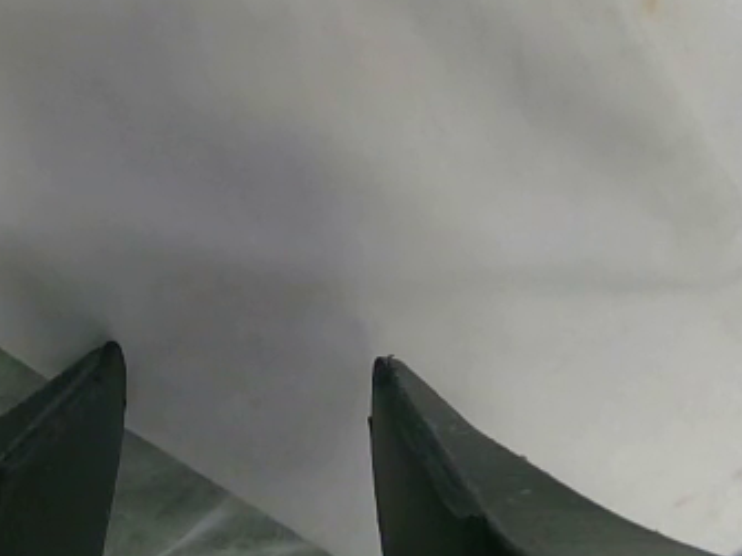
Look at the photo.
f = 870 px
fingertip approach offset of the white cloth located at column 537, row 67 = 0.046 m.
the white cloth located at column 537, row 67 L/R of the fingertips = Right.
